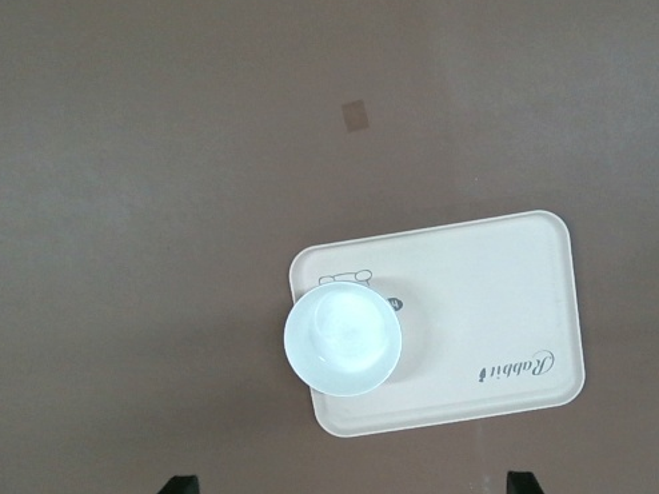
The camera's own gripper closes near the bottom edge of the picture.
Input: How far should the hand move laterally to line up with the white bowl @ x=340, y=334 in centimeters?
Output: 4.2 cm to the left
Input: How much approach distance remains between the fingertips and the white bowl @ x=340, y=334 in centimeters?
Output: 39.9 cm
